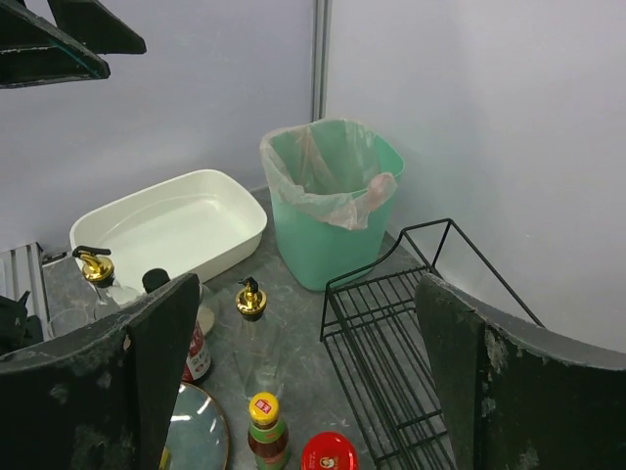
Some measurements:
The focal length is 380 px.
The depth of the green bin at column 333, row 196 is 0.575 meters.
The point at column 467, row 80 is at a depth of 0.618 meters.
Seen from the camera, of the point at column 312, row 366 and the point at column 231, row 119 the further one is the point at column 231, row 119.
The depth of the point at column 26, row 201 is 0.781 meters.
